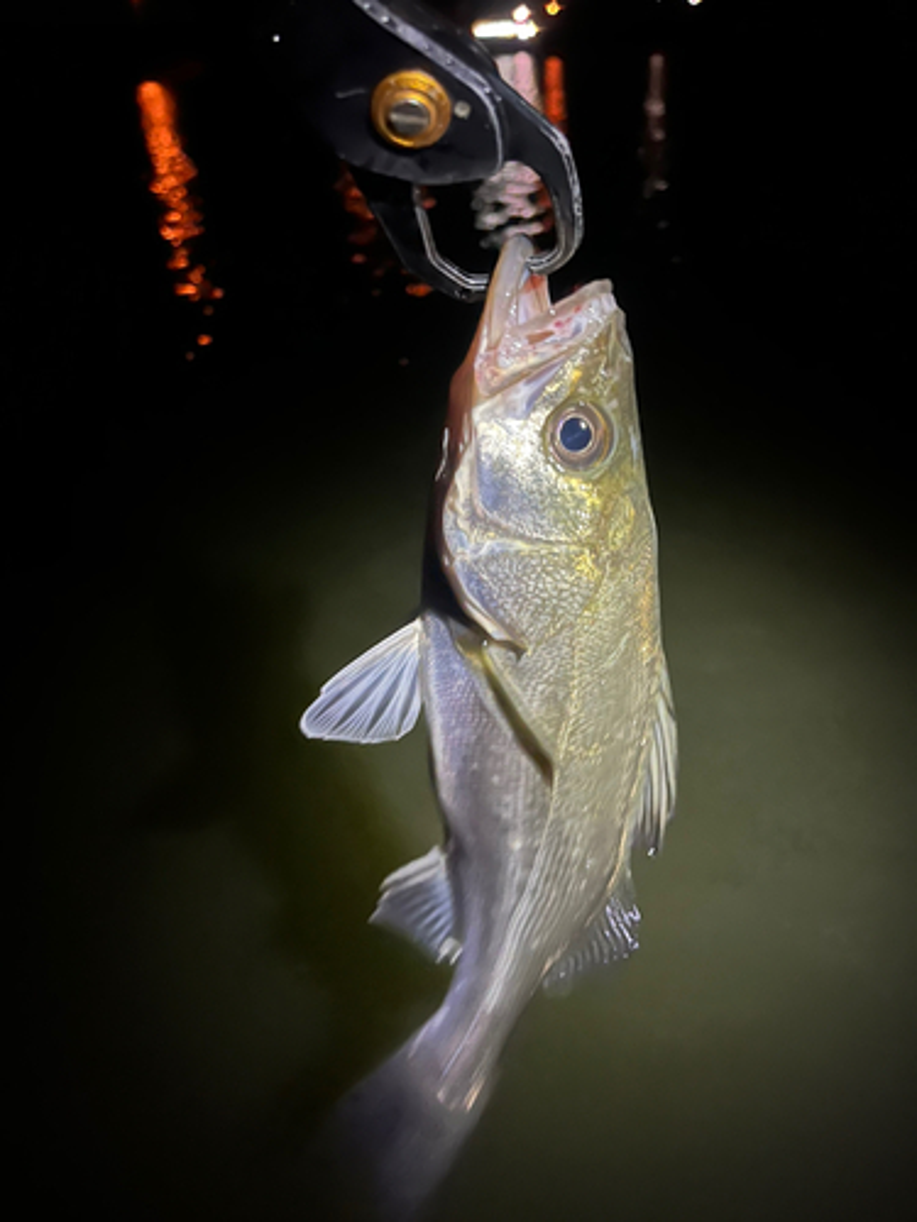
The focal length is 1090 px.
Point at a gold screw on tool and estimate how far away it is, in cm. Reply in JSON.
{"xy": [409, 108], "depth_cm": 29.7}
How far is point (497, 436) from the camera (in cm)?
37.7
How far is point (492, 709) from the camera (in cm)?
39.5
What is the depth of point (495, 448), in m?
0.377
